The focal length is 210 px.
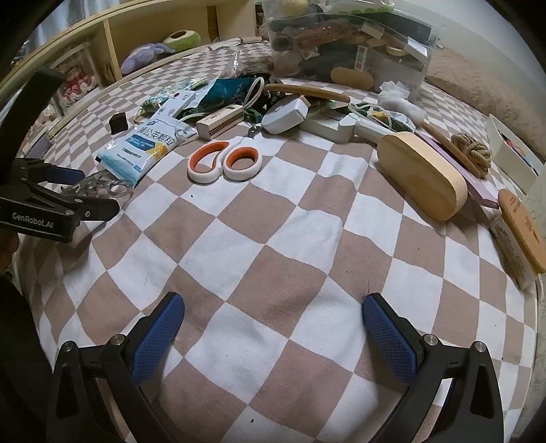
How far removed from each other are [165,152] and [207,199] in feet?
0.306

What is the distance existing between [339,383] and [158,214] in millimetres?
151

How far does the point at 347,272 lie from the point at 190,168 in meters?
0.137

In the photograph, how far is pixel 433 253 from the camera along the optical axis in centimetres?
11.4

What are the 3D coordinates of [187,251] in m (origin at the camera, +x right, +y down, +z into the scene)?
(-0.051, 0.010, 0.116)

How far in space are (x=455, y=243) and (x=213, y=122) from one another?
0.787 ft

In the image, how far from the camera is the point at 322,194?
143 millimetres

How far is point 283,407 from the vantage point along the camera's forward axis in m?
0.069

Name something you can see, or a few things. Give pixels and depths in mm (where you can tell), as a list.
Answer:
- clear container (348, 44)
- wooden brush (423, 177): 124 mm
- rope knot (473, 153)

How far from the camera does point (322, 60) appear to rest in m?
0.310

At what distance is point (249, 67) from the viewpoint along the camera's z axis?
390mm

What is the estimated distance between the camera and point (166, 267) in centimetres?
10.9

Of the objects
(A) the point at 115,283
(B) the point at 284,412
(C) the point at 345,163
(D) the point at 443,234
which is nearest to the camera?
(B) the point at 284,412

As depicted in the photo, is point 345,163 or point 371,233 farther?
point 345,163

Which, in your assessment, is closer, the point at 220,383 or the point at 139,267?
the point at 220,383

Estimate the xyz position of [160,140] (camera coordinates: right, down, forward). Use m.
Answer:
(-0.117, -0.098, 0.178)

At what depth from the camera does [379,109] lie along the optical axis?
199 millimetres

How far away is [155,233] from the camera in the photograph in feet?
0.406
